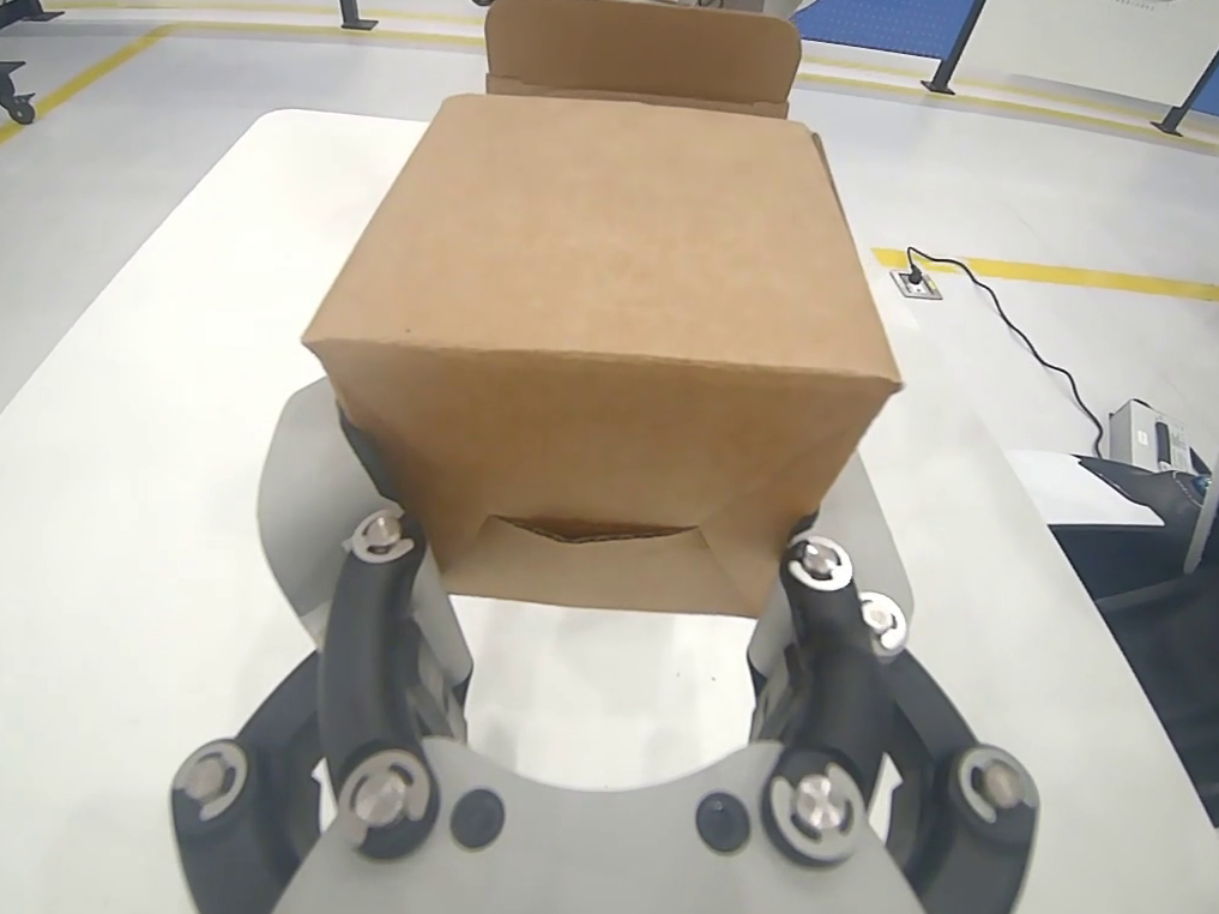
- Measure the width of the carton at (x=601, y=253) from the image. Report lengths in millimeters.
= 81
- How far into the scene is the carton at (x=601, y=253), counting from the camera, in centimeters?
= 8.9
